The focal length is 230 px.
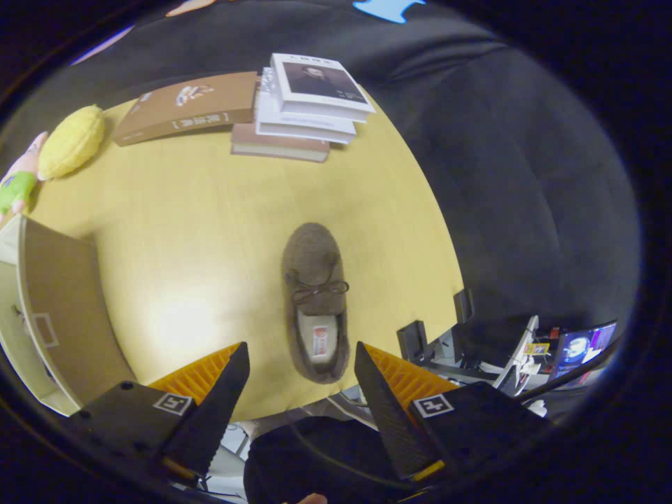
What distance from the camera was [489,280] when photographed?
85.9cm

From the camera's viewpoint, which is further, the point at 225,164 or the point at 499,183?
the point at 499,183

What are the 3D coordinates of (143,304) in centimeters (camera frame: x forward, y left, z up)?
(22.7, 26.4, -8.1)

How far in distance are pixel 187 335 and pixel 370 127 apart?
615mm

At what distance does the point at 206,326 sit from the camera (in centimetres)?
25.7

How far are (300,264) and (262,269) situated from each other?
7.4 cm

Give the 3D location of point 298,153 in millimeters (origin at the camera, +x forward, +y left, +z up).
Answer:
(364, 61, 198)

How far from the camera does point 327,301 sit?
261 millimetres

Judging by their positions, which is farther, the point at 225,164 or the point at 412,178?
the point at 412,178

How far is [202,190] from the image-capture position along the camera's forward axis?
11.96 inches

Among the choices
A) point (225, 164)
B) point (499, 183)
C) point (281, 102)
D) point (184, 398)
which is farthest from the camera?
point (499, 183)

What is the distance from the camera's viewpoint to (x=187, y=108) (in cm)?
25.1

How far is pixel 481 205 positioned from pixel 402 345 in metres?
0.746

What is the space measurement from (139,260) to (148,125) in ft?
0.884

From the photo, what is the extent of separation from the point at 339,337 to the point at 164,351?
0.243 metres

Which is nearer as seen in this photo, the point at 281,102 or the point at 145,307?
the point at 145,307

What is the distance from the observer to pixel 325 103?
0.974ft

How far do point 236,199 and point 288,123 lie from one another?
164 mm

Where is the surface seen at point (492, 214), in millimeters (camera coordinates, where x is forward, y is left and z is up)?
(745, -625, 175)

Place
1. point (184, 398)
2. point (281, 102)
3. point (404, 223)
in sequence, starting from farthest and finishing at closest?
point (404, 223) > point (281, 102) > point (184, 398)

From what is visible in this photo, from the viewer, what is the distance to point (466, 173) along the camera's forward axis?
774mm

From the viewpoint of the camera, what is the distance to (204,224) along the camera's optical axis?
0.295 m

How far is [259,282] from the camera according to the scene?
0.305 meters
